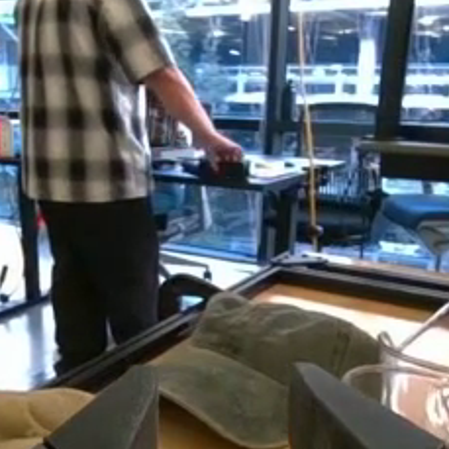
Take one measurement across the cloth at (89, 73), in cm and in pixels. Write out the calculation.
Real size ~ 31.9 cm
Edges: (23, 76), (160, 70)
Size in the image = sqrt((160 - 23)**2 + (76 - 70)**2) = 137 px
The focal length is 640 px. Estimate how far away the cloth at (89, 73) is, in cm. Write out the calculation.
Depth = focal length * real size / size in the image = 640 * 31.9 / 137 = 149.0 cm
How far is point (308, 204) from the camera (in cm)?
255.4
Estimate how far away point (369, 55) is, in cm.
333.8
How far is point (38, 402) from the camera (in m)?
0.39
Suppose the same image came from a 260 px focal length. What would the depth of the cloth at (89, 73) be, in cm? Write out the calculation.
Depth = focal length * real size / size in the image = 260 * 31.9 / 137 = 60.5 cm
